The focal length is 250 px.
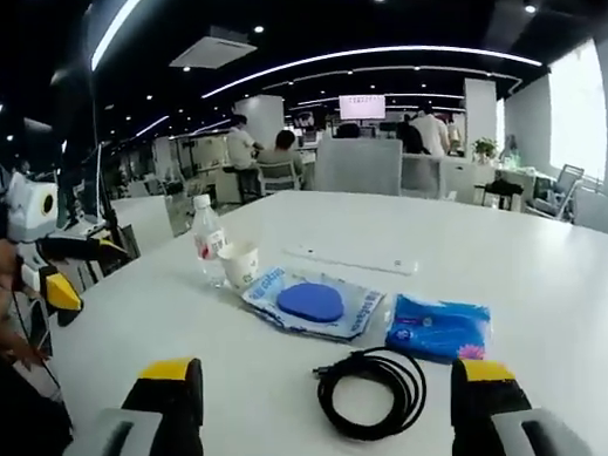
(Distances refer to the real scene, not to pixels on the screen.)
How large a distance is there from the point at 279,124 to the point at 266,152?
9.663ft

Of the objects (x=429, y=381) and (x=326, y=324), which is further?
(x=326, y=324)

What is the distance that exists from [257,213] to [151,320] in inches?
24.03

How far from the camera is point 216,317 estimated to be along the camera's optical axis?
37.8 cm

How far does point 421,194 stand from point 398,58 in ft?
12.19

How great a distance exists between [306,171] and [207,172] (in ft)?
8.03

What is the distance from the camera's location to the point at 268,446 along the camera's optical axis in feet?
0.56

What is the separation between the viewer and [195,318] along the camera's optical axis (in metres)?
0.38

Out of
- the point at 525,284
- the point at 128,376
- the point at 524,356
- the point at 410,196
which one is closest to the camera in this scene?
the point at 524,356

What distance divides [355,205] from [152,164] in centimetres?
592.4

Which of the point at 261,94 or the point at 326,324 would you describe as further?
the point at 261,94

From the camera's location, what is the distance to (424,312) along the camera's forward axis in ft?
0.91

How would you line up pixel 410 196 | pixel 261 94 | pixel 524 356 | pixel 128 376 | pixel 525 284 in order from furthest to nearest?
1. pixel 261 94
2. pixel 410 196
3. pixel 525 284
4. pixel 128 376
5. pixel 524 356

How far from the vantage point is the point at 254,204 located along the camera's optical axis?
3.570ft

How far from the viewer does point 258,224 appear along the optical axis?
0.81m

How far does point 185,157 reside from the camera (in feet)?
17.19

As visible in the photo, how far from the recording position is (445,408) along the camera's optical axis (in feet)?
0.58

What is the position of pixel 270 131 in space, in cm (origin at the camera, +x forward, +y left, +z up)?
(542.4, 80.6, 223.3)

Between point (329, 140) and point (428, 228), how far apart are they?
79.1cm

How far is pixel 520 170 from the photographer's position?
2.09m

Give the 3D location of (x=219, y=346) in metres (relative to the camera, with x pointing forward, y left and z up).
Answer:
(0.314, 0.125, -0.167)

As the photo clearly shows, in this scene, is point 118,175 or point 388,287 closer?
point 388,287

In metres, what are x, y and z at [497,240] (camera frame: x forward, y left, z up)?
(0.525, -0.523, -0.022)
